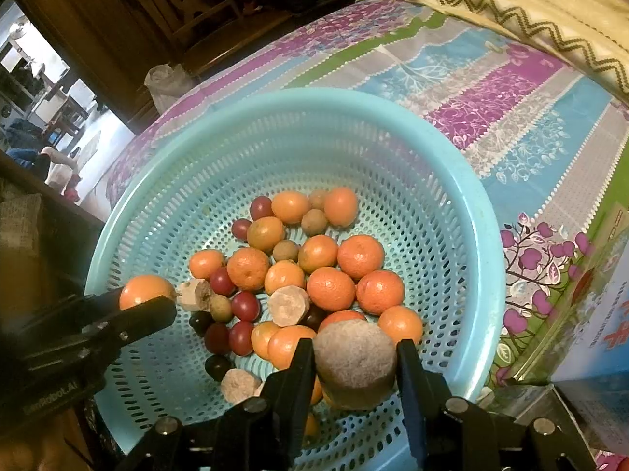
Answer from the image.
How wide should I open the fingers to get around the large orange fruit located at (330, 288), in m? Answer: It's about 0.04 m across.
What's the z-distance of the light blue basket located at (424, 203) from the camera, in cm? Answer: Close to 22 cm.
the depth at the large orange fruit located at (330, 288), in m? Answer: 0.24 m.
